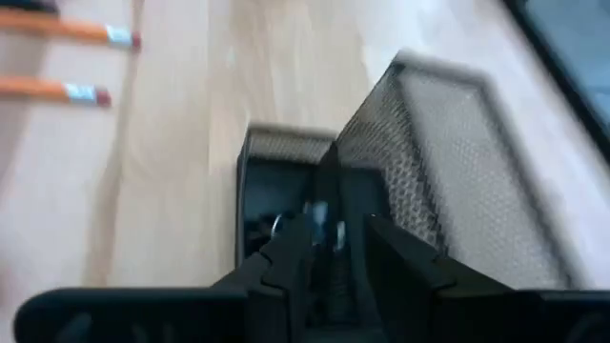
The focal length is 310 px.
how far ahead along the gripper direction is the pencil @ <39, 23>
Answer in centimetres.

10.9 centimetres.

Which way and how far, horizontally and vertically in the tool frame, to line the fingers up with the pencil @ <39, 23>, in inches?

6.8 inches to the left and 2.9 inches up.

